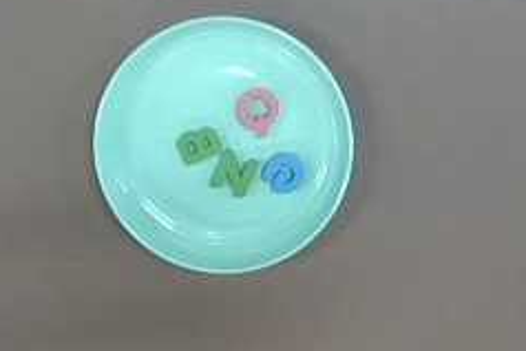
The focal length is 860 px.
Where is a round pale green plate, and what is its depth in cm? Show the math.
Pixel: (180, 84)
Endpoints: (132, 53), (314, 236)
Span in pixels = √((314 - 132)² + (236 - 53)²) = 258 px
Physical span ≈ 19.9 cm
Distance from the camera = focal length · physical span / span in pixels = 860 · 19.9 / 258 = 66.3 cm
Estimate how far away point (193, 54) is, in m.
0.66
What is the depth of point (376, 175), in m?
0.68
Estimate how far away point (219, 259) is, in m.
0.68
